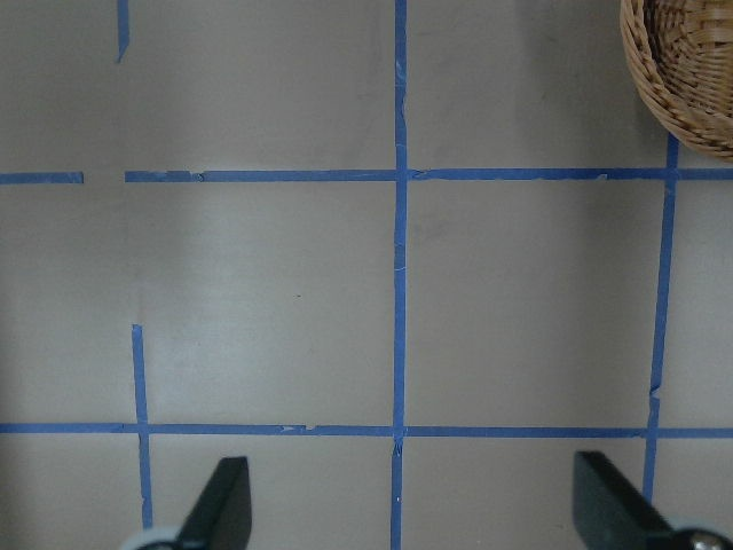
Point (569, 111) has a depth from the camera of 460 mm.
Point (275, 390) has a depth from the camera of 502 mm.
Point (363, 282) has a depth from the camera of 485 mm.
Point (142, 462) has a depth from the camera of 515 mm.
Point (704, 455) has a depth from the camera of 498 mm.
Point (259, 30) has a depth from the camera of 459 mm.
